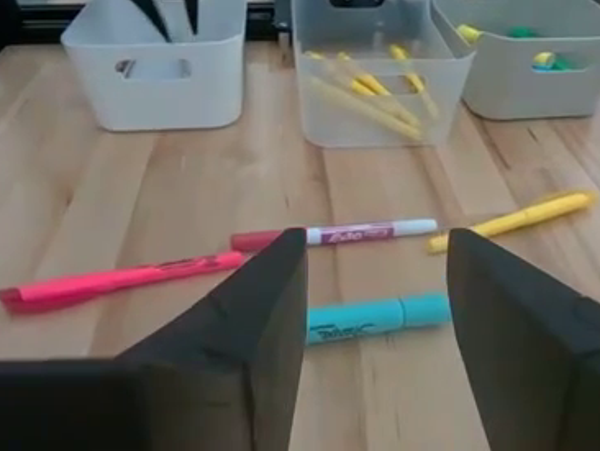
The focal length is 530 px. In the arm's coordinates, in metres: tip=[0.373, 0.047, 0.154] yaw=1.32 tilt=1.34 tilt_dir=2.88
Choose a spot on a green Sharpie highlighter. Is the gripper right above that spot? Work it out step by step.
Green Sharpie highlighter: pixel (366, 318)
Going straight down, the gripper lands: below the picture
Offset right in the picture ≈ 0.011 m
Offset up in the picture ≈ 0.108 m
Picture right, in the arm's axes = (cos(yaw), sin(yaw)) = (cos(1.32), sin(1.32)) = (0.248, 0.969)
Picture up, in the arm's axes = (-sin(yaw), cos(yaw)) = (-0.969, 0.248)
Move = offset right × picture right + offset up × picture up = 0.011 × (0.248, 0.969) + 0.108 × (-0.969, 0.248) = (-0.102, 0.037) m
Goal = tip + move = (0.373, 0.047) + (-0.102, 0.037) = (0.271, 0.084) m
Distance to move = √((-0.102)² + 0.037²) = 0.109 m
Lined up (within 0.02 m)? 0.109 ≥ 0.02, so no
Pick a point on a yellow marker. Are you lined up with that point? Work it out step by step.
Yellow marker: pixel (574, 200)
Going straight down, the gripper lands: below the picture
Offset right in the picture ≈ 0.163 m
Offset up in the picture ≈ 0.213 m
Picture right, in the arm's axes = (cos(yaw), sin(yaw)) = (cos(1.32), sin(1.32)) = (0.248, 0.969)
Picture up, in the arm's axes = (-sin(yaw), cos(yaw)) = (-0.969, 0.248)
Move = offset right × picture right + offset up × picture up = 0.163 × (0.248, 0.969) + 0.213 × (-0.969, 0.248) = (-0.166, 0.211) m
Goal = tip + move = (0.373, 0.047) + (-0.166, 0.211) = (0.207, 0.258) m
Distance to move = √((-0.166)² + 0.211²) = 0.268 m
Lined up (within 0.02 m)? 0.268 ≥ 0.02, so no
